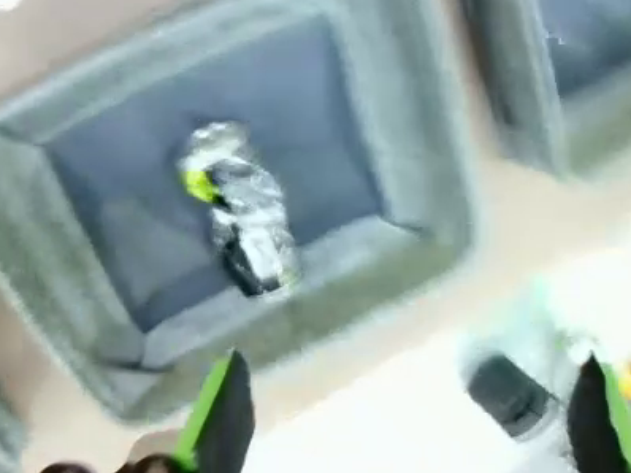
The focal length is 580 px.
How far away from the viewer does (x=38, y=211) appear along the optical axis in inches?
13.72

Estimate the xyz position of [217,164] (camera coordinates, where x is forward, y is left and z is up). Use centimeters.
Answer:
(34.0, 5.9, 4.3)

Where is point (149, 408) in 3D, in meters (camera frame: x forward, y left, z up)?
(0.372, 0.115, -0.116)

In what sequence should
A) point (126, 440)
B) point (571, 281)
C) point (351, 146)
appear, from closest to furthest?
point (351, 146) → point (126, 440) → point (571, 281)

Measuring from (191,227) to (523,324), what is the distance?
529 millimetres

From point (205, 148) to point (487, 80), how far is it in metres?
0.223

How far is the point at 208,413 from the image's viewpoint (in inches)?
4.76

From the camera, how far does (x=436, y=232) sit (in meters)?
0.425

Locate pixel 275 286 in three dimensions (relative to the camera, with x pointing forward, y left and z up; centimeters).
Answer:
(38.3, 2.7, -3.3)

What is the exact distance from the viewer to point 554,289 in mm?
743

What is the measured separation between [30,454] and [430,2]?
45.1cm

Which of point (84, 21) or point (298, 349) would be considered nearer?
point (84, 21)

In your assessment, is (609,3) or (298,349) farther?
(609,3)

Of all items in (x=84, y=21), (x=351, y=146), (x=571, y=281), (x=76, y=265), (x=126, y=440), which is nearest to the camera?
(x=84, y=21)

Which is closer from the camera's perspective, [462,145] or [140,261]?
[462,145]

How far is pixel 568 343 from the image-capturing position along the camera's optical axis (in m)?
0.765

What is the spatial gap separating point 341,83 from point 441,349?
1.446 feet

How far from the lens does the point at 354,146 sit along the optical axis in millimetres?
410

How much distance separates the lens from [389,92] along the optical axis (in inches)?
15.44

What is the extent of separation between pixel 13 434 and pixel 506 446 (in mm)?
747

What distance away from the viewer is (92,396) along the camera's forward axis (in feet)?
1.105

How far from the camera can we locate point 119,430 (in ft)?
1.443

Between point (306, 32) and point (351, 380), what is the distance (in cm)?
29.7
